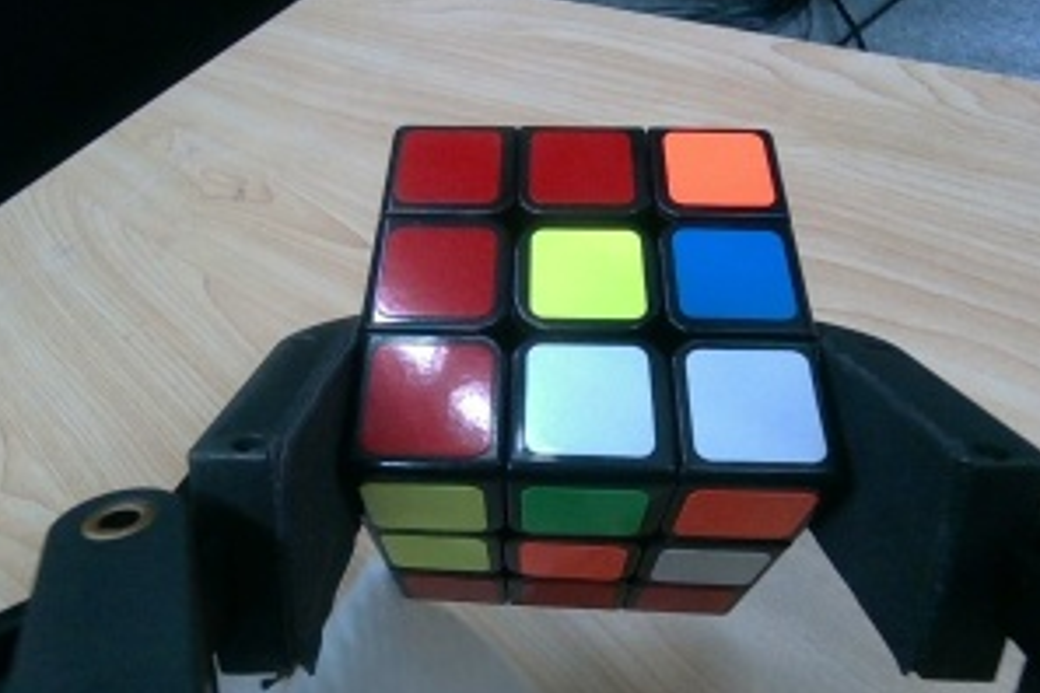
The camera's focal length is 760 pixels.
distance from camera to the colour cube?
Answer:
7.4 centimeters
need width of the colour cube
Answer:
4.8 centimeters
